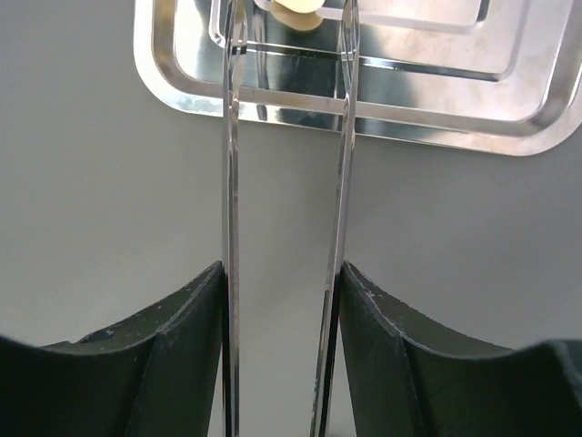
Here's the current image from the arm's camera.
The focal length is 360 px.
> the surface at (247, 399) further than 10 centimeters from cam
yes
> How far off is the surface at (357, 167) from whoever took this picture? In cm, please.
~22.0 centimeters
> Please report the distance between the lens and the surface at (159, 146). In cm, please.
~22.3 centimeters
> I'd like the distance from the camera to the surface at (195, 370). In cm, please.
~9.4 centimeters
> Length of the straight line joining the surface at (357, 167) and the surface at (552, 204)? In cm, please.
~12.3 centimeters
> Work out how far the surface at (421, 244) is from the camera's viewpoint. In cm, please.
~22.7 centimeters
